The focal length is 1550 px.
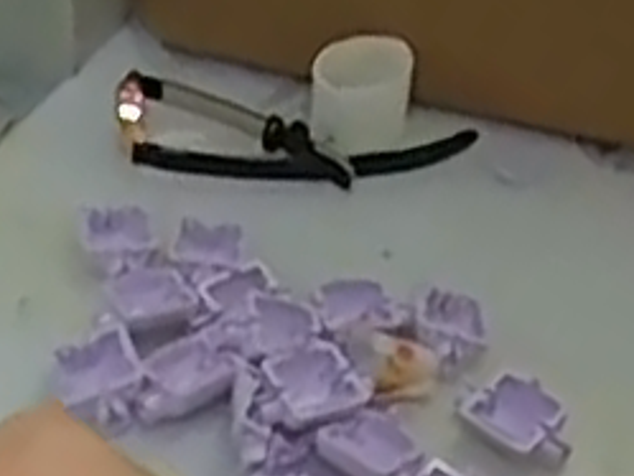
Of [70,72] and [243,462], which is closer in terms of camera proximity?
[243,462]

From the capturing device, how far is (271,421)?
0.358 m

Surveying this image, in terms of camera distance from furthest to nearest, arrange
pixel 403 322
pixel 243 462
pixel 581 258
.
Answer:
pixel 581 258 > pixel 403 322 > pixel 243 462

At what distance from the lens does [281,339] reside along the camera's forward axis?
37.3 cm

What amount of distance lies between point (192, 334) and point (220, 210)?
0.056m

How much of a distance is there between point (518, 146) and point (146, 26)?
127mm

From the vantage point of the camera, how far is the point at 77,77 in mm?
479

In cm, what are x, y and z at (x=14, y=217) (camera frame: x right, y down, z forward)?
(-8.2, -0.6, 42.4)

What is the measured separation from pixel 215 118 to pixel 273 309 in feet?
0.314

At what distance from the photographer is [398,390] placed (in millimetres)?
378

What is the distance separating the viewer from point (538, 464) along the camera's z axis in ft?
1.196

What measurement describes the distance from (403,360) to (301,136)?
10.1cm

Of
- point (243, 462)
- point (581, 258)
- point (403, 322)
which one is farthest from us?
point (581, 258)

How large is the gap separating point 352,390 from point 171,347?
0.162 ft

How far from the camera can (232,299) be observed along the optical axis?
15.24 inches

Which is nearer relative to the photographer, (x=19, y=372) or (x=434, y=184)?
(x=19, y=372)

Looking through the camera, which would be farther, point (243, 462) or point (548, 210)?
point (548, 210)

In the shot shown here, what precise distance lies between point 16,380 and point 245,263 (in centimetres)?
6.4

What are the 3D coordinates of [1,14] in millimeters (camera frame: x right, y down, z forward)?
(-96, -68, 474)

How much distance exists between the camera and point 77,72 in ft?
1.575

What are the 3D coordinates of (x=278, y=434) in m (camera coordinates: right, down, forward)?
(-0.009, 0.045, 0.359)

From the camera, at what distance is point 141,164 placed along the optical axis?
17.49 inches

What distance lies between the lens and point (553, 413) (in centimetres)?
37.1
